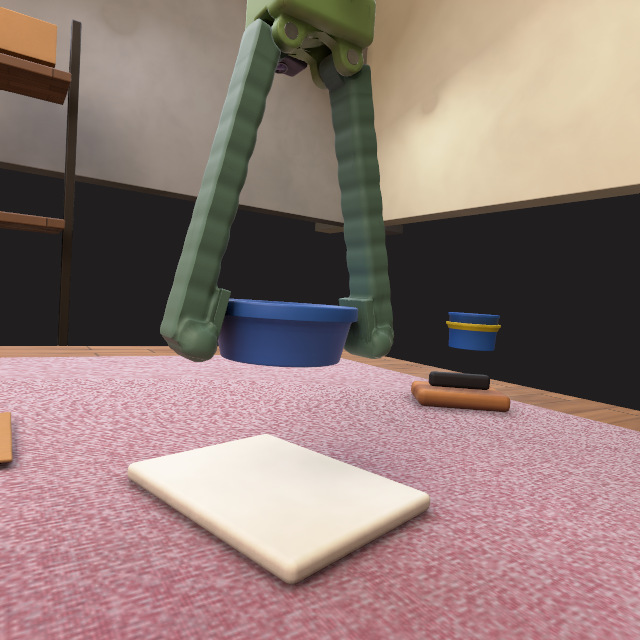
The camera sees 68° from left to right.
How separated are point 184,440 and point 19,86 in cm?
160.5

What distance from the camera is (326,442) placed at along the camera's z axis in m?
0.48

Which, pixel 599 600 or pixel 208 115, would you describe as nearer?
pixel 599 600

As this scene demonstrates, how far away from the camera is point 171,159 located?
204.5 cm

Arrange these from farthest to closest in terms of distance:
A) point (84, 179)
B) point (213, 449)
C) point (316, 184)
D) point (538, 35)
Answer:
point (316, 184), point (84, 179), point (538, 35), point (213, 449)

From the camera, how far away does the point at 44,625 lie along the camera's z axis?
20.1 centimetres

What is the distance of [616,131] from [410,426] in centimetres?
143.9

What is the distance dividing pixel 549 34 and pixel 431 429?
5.759ft

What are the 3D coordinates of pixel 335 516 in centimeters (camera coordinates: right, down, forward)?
(1.0, 12.1, 29.1)

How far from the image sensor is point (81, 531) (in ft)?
0.91

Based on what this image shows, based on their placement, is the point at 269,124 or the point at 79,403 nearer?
the point at 79,403

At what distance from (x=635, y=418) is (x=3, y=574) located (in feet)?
2.67

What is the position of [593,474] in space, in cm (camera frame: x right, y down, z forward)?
(25.4, 14.3, 44.0)

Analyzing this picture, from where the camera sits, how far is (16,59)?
1.38 metres

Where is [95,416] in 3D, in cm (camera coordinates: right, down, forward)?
(-24.5, 10.5, 51.7)

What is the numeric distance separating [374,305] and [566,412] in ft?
1.83

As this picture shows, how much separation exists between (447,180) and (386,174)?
42.2 centimetres

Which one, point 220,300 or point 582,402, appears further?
point 582,402

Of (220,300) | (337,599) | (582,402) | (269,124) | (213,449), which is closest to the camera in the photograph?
(337,599)

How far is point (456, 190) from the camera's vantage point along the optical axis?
6.644 feet

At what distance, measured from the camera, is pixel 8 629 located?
0.20m

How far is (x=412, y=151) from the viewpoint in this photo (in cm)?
225.4

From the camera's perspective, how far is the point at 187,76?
2055 mm
